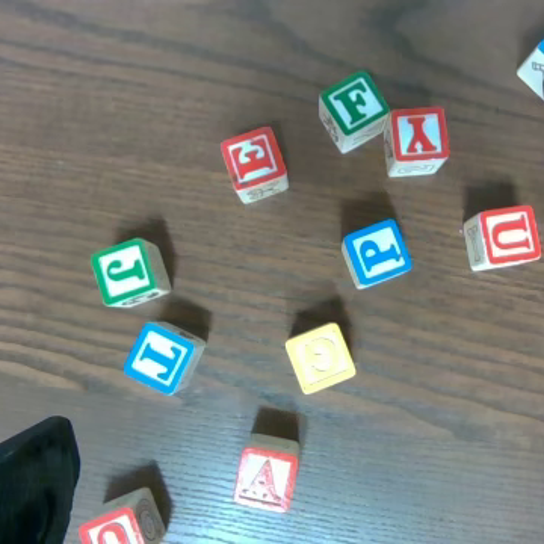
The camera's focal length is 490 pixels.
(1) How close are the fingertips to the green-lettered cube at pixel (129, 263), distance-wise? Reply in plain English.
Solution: Around 200 millimeters to the green-lettered cube at pixel (129, 263).
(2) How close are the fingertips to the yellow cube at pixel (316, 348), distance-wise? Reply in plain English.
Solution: Around 167 millimeters to the yellow cube at pixel (316, 348).
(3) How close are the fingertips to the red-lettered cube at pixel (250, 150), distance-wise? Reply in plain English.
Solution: Around 206 millimeters to the red-lettered cube at pixel (250, 150).
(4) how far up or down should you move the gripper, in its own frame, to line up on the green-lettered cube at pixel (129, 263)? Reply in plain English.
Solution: For the arm to point straight at the green-lettered cube at pixel (129, 263), its up/down shift in gripper coordinates is 40 millimeters down.
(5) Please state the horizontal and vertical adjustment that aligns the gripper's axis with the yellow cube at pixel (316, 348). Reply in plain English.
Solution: To center the yellow cube at pixel (316, 348) on the tool axis, the gripper moves 5 millimeters right and 79 millimeters down.
